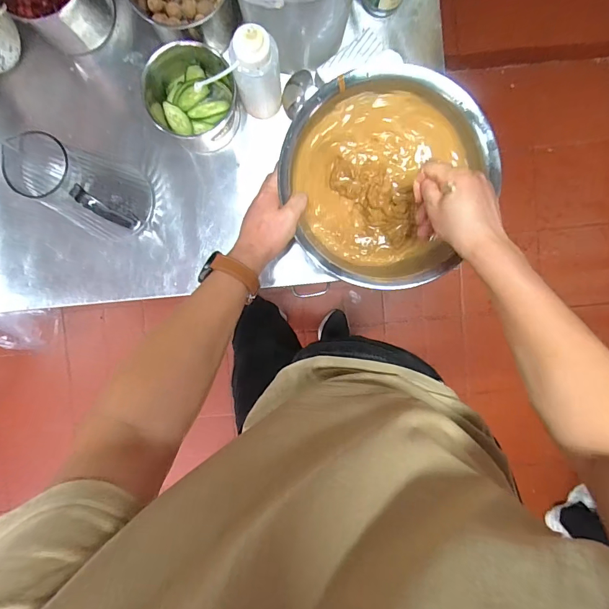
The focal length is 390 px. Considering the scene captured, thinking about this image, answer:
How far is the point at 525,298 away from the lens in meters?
0.405

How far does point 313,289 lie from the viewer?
104.7 centimetres

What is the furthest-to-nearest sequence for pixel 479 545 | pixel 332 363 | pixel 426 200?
pixel 332 363, pixel 426 200, pixel 479 545

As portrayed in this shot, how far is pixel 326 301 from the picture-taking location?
1485 mm

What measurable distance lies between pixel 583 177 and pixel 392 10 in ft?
4.045

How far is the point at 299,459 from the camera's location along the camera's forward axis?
0.316m

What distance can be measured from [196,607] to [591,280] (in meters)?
1.839

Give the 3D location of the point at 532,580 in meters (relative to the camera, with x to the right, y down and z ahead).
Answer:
(0.120, 0.146, 0.206)

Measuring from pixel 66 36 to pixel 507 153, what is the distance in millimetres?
1541

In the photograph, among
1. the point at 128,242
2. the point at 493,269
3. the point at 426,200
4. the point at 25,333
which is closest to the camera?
the point at 493,269

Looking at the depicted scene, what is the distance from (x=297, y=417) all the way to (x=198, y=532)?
162 mm

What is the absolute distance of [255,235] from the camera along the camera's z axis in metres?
0.490

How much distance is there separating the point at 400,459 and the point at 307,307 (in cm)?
117.2

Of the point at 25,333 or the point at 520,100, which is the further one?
the point at 520,100

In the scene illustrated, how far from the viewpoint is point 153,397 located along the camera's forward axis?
35.4 cm

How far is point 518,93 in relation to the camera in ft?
4.830

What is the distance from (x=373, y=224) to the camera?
629 mm

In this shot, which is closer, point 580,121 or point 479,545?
point 479,545

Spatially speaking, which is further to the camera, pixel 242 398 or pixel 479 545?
pixel 242 398

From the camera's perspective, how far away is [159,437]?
34.3cm

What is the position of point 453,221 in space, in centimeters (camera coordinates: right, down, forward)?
(17.2, -9.5, 44.8)

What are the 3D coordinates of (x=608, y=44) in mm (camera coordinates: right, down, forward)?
(1074, -918, 1379)

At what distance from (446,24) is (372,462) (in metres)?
1.605
